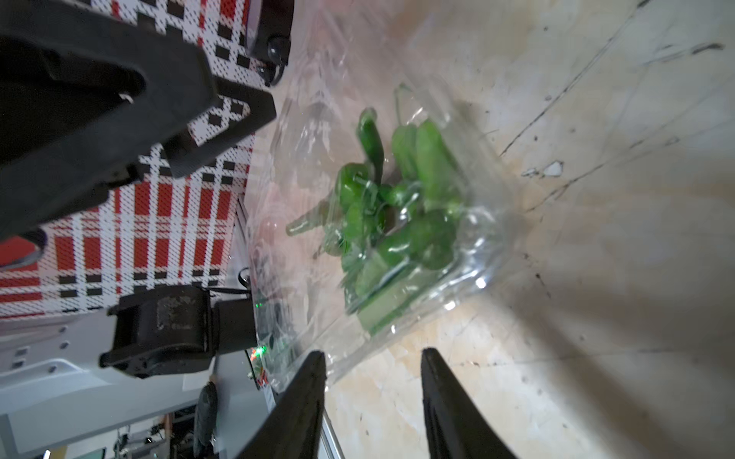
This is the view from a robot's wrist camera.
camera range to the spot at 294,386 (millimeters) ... 76
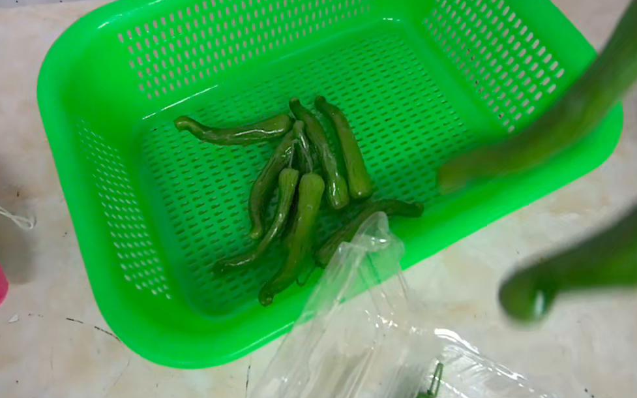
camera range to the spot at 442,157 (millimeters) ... 411
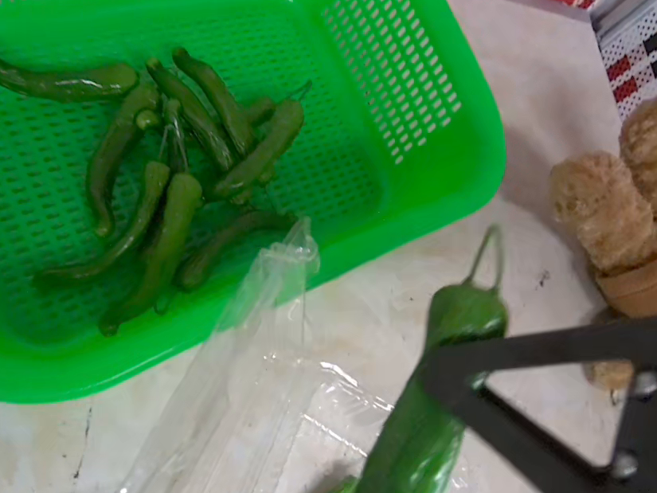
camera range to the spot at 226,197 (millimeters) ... 360
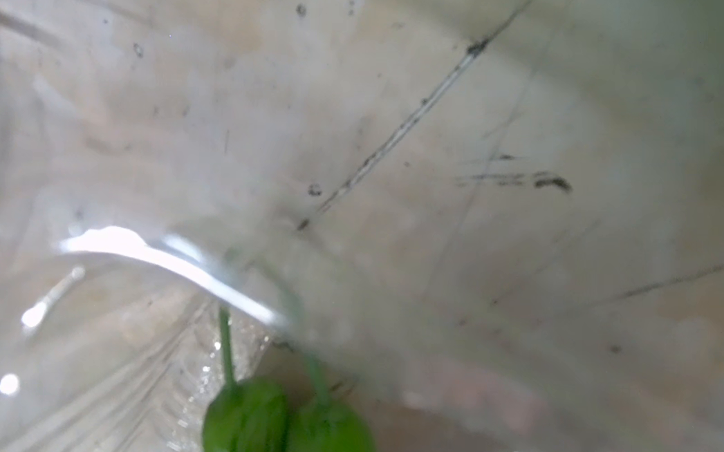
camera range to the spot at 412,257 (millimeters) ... 92
